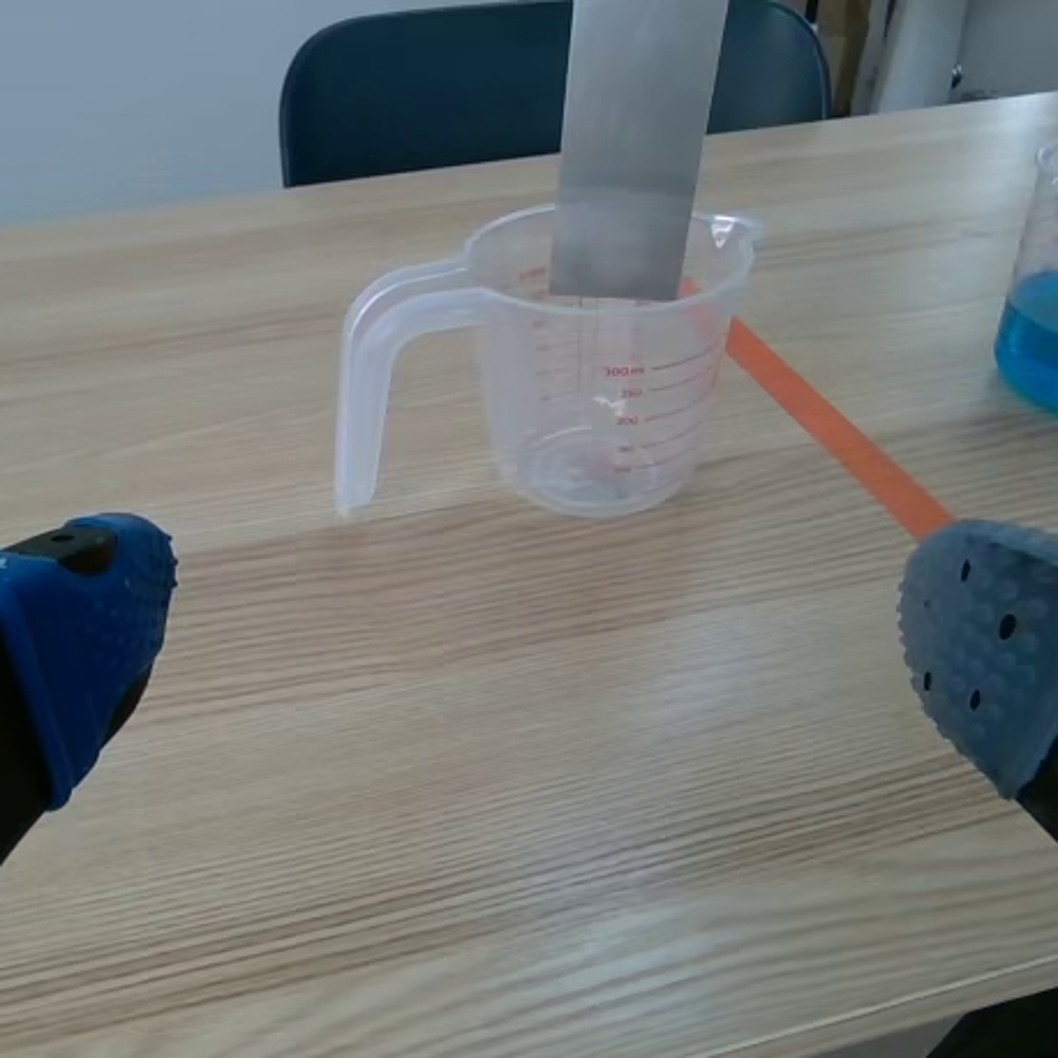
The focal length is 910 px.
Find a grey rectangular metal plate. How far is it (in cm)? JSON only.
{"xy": [641, 75], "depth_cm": 25.5}
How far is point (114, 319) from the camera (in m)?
0.48
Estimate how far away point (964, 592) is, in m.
0.10
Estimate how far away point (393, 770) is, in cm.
25.1
